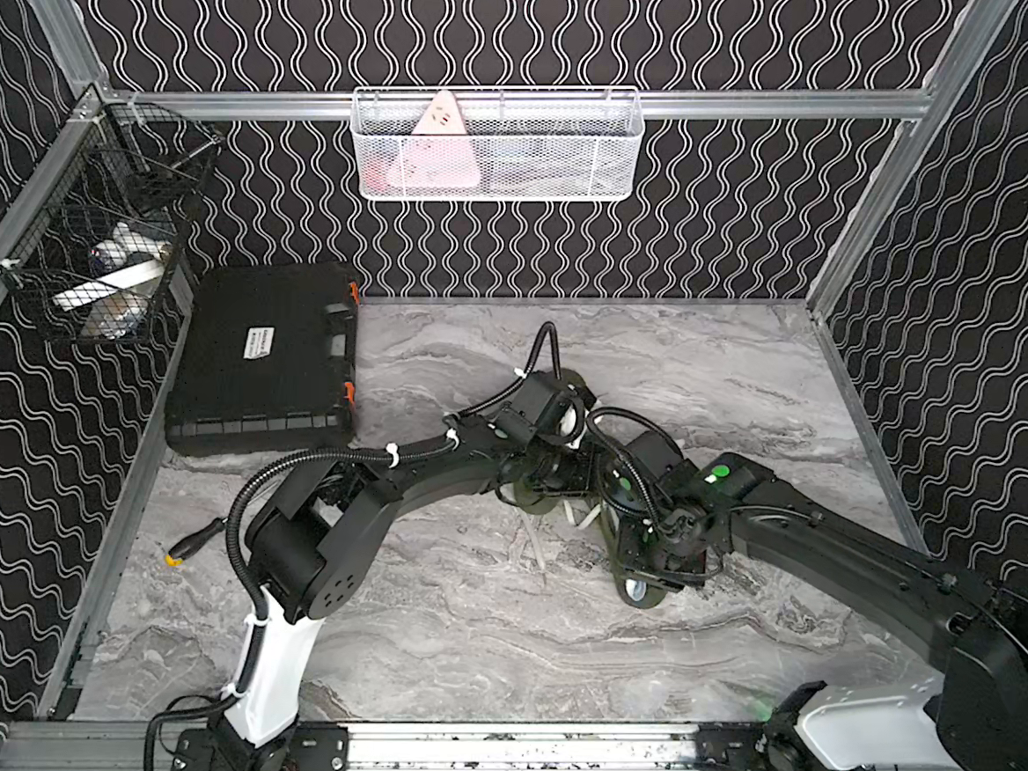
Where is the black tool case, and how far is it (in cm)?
(268, 358), 105.4 cm
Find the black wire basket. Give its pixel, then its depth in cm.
(96, 246), 85.6 cm
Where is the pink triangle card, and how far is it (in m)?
(418, 161), 0.897 m
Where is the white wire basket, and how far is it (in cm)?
(545, 153), 96.6 cm
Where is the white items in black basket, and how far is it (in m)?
(125, 268), 0.761 m
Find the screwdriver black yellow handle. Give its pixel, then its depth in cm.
(187, 543), 91.5 cm
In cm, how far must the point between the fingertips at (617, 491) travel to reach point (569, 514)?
9.0
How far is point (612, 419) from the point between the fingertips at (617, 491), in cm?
12.1
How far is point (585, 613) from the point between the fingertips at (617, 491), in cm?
16.7
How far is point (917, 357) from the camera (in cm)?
98.4
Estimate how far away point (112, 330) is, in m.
0.79
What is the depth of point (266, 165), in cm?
106.1
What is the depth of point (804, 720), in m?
0.64
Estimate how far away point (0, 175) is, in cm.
76.6
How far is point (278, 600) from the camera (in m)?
0.56
